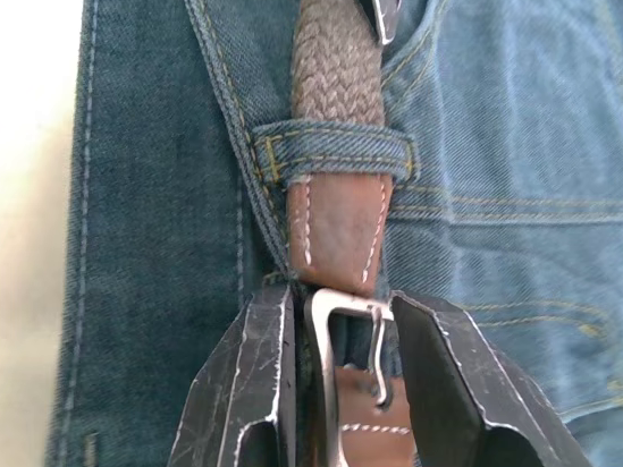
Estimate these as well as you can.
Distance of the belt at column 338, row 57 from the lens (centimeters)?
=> about 12.4cm
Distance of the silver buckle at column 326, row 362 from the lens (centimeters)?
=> about 9.5cm
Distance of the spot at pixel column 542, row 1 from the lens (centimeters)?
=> about 22.4cm
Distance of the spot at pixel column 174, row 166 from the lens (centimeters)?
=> about 11.0cm
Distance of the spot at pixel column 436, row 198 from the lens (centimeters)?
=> about 14.8cm
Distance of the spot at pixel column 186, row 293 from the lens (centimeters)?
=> about 10.4cm
